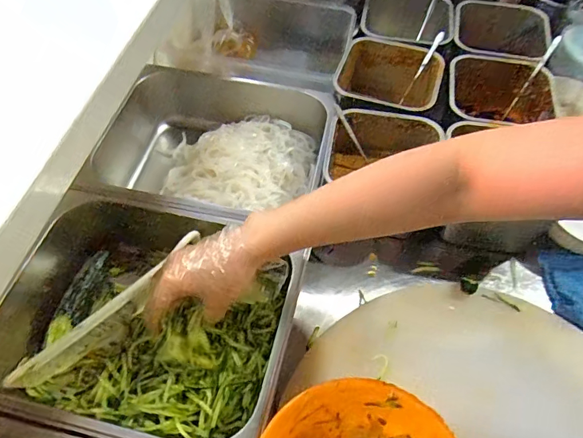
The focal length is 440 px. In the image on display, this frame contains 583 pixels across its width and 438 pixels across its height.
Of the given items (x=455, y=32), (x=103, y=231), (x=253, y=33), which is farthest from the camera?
(x=253, y=33)

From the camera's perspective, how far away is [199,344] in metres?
0.469

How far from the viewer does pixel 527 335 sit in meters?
0.561

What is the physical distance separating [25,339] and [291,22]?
0.709 metres

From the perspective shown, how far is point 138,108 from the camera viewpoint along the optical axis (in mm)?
732

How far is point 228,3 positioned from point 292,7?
0.407ft

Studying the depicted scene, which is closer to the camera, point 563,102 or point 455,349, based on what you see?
point 455,349

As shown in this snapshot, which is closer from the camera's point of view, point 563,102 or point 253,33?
point 563,102

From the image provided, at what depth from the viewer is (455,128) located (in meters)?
0.628

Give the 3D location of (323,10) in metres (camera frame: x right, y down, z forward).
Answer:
(0.062, -0.399, 0.846)

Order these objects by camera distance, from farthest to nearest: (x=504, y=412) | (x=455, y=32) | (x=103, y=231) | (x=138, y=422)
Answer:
(x=455, y=32), (x=103, y=231), (x=504, y=412), (x=138, y=422)

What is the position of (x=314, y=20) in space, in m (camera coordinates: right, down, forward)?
(0.044, -0.388, 0.866)

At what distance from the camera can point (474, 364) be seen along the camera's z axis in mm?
548

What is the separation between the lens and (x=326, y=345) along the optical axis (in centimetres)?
55.7

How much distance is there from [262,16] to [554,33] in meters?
0.561

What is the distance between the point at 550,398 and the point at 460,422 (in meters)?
0.114

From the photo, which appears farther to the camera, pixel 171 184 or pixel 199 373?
pixel 171 184

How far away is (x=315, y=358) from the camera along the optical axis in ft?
1.805

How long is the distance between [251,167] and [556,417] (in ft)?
1.637

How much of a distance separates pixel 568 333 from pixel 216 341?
0.446 m

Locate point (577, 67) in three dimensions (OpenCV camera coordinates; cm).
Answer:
(50.4, -26.6, 77.3)

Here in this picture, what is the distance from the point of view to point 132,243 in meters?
0.602

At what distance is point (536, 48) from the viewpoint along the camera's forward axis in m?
0.868
